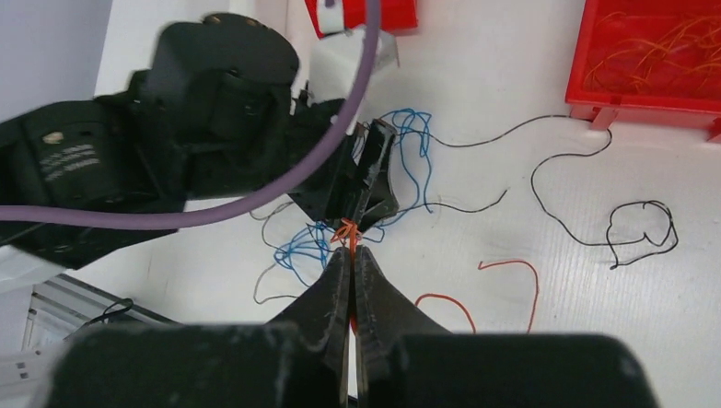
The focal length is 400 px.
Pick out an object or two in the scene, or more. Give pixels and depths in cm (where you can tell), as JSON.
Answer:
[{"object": "loose black wire", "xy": [644, 229]}, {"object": "red bin", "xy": [671, 47], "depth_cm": 35.3}, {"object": "orange wire", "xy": [345, 229]}]

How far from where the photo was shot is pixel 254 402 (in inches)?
1.13

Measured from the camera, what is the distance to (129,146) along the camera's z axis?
0.700 ft

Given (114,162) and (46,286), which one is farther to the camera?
(46,286)

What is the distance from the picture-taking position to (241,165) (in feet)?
0.820

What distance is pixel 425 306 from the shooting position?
42.5 cm

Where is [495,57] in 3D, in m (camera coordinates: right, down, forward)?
(0.141, -0.154, 0.417)

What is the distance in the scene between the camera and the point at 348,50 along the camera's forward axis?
0.271 m

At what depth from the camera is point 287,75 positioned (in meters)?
0.216

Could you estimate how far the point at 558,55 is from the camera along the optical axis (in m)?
0.394

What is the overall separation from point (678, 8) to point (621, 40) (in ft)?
0.143

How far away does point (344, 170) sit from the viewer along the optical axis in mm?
306

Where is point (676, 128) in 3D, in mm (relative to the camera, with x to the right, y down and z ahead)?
(279, -67, 353)

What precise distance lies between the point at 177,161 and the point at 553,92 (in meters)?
0.354

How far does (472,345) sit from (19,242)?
0.746ft

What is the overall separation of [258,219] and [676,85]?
459 mm

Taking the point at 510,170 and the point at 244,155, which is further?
the point at 510,170

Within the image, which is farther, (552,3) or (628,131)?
(552,3)
